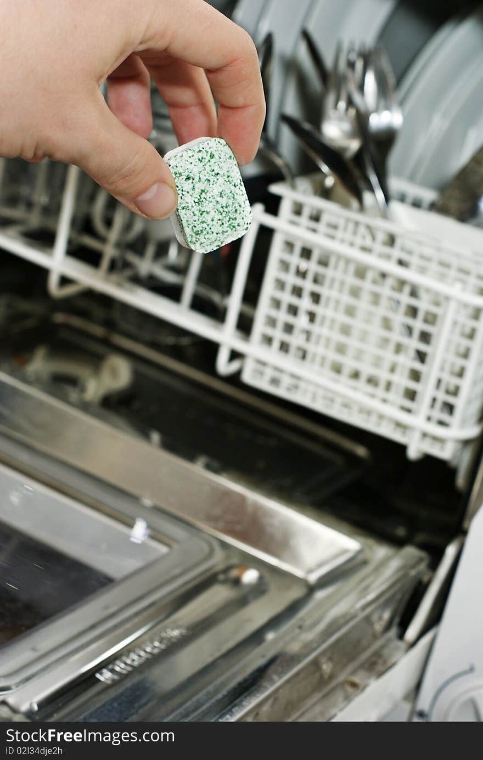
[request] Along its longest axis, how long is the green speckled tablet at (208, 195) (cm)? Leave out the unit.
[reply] 3.4
